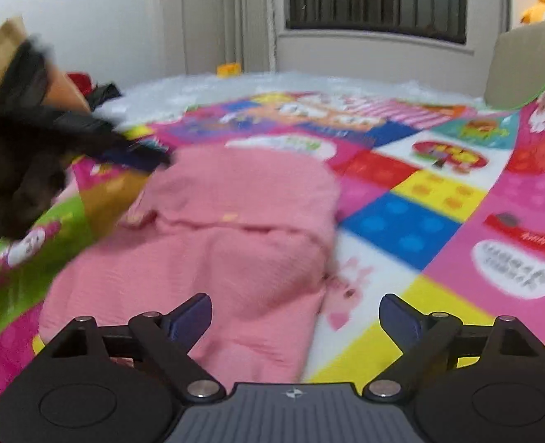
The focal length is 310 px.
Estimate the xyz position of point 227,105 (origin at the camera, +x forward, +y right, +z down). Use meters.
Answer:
(0.787, -0.124, -0.312)

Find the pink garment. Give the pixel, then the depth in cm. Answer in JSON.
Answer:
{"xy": [224, 243], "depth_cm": 21.7}

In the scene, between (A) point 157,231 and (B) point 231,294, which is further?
(A) point 157,231

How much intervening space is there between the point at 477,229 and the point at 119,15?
7.103 feet

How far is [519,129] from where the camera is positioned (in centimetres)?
44.1

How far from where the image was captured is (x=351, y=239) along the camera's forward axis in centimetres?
26.9

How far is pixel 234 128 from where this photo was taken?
0.573 metres

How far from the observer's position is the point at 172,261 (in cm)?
22.1

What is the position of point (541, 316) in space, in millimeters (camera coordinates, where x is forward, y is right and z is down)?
(162, 206, 73)

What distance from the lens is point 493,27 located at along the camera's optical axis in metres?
1.315

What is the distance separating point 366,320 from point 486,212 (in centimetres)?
21.4

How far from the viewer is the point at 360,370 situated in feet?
0.530

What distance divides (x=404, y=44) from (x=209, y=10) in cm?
153.7

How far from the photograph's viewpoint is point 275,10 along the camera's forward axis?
2062 millimetres

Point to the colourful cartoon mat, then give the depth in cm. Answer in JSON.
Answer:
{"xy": [434, 210], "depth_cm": 29.9}

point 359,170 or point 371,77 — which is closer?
point 359,170

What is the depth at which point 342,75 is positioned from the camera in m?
2.096

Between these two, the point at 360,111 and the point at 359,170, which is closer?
the point at 359,170

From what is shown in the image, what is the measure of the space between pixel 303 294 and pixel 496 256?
18.7 centimetres
